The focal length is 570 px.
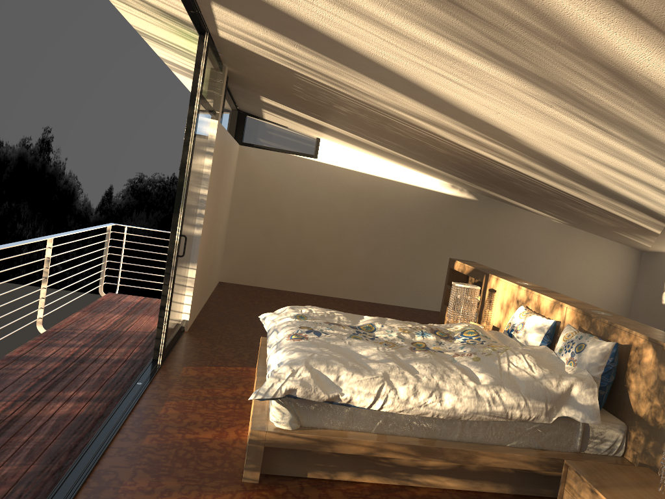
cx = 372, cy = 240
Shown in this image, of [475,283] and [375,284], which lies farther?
[375,284]

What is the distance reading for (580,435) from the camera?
319 cm

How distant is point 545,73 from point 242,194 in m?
6.12

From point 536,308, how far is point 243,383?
234cm

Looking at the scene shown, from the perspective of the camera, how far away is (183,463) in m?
2.91

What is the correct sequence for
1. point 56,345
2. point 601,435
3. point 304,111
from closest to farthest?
point 601,435
point 56,345
point 304,111

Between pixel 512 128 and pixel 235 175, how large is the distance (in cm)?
510

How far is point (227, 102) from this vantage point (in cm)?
665

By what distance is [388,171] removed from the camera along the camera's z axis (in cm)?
854

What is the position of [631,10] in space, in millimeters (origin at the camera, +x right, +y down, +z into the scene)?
(857, -763, 1897)

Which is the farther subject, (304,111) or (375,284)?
(375,284)

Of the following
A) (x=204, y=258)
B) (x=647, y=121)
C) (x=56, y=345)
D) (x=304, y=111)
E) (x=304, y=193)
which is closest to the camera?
(x=647, y=121)

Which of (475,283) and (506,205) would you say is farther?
(506,205)

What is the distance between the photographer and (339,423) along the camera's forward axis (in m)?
2.97

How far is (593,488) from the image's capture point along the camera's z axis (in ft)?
8.58

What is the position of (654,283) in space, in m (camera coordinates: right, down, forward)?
(4.39, 0.67, 8.94)

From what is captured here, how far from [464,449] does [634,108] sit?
1.93 metres

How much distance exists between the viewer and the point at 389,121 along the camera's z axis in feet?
17.3

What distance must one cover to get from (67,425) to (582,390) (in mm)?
2822

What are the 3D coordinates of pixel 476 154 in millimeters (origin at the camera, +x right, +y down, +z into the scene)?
(1000, -828, 5534)

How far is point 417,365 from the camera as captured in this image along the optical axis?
10.6 feet

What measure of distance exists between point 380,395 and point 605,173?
2674 millimetres

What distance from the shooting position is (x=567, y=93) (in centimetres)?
291
